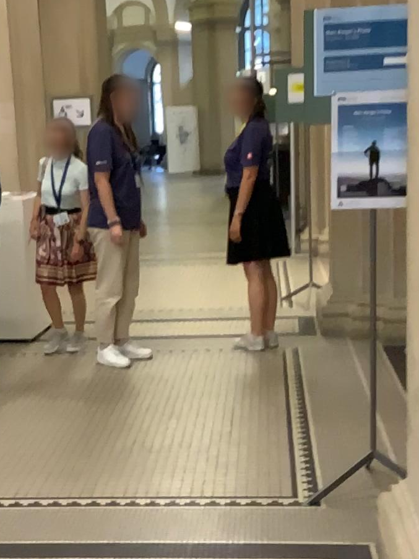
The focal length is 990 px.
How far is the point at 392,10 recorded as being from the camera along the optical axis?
3425 millimetres

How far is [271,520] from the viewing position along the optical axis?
141 inches

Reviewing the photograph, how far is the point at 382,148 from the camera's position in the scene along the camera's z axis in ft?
12.0

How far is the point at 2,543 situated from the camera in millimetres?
3464

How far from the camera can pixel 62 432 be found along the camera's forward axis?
15.1ft

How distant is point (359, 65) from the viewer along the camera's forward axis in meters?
3.61

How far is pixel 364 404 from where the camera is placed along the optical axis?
4893 mm

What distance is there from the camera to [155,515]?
3.64 meters
